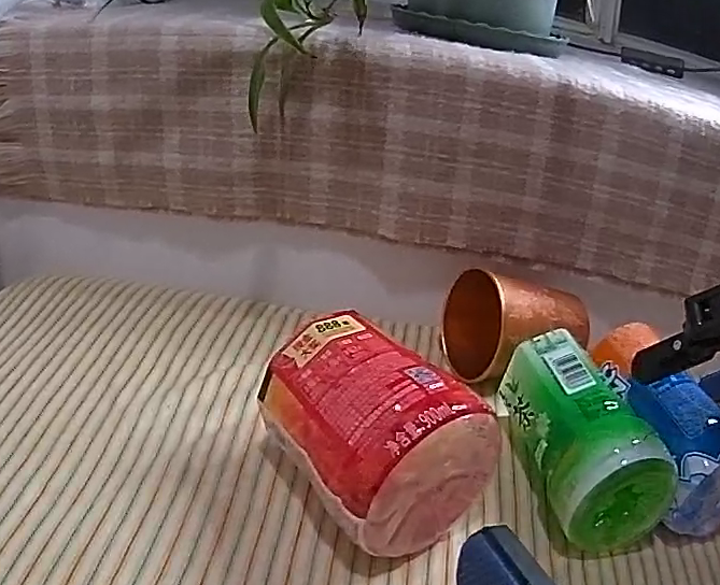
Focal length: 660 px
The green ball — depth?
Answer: I can't find the green ball in this picture.
Measure how far the surface at column 718, row 228 and the surface at column 79, row 251 are from each other.
Answer: 19.3 inches
Locate the copper cup and estimate the distance from the camera (inches).
Answer: column 498, row 316, 17.2 inches
camera to the surface at column 518, row 86 distance pls
Answer: 16.2 inches
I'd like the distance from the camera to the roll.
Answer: I can't tell, because I don't see any roll.
